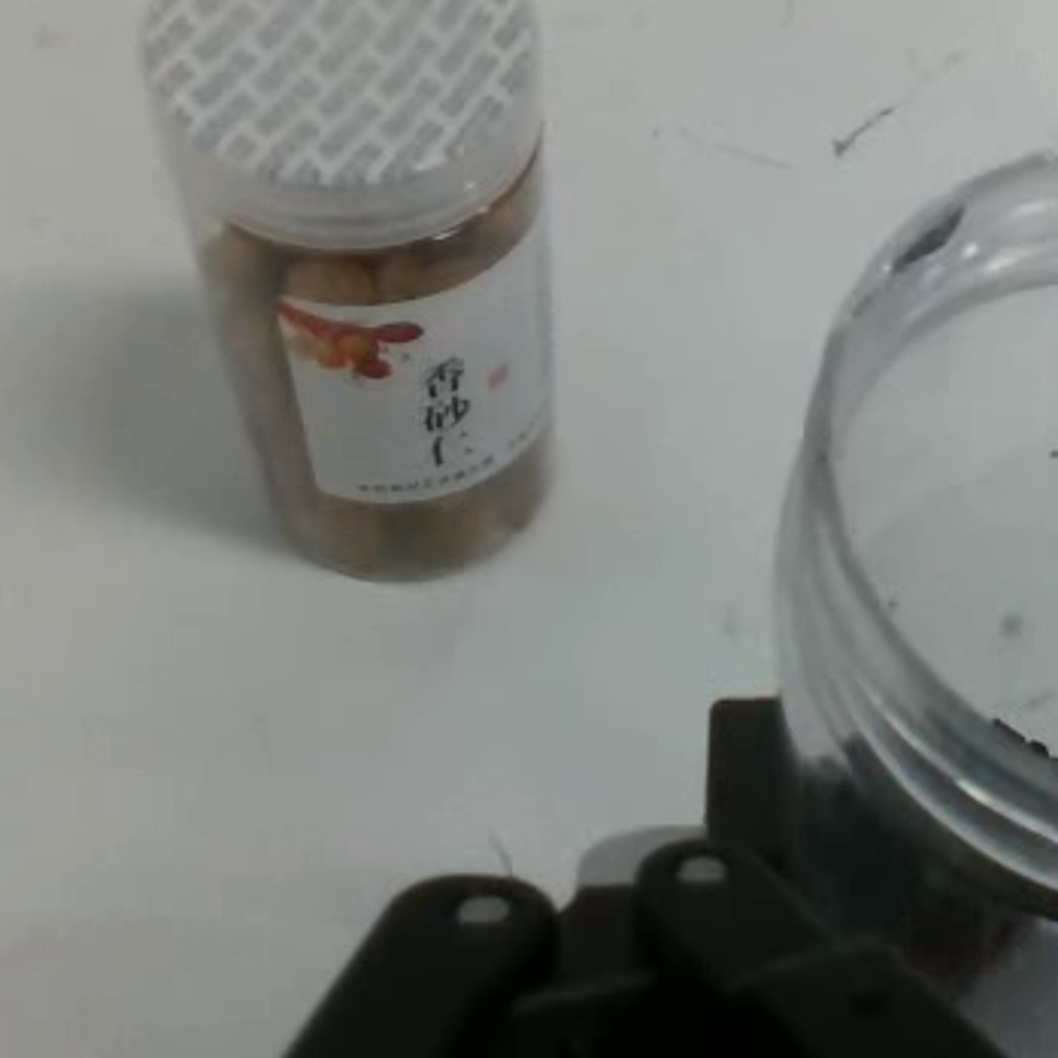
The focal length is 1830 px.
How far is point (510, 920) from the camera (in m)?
0.138
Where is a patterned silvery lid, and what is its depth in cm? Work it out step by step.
Position in the image: (341, 59)
Edge pixels: (147, 77), (538, 77)
Apparent size = 538 - 147 = 391 px
Real size ≈ 6.1 cm
Distance from the camera = focal length × real size / apparent size = 1830 × 6.1 / 391 = 28.5 cm
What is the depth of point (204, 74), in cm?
29.4
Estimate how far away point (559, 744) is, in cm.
36.8
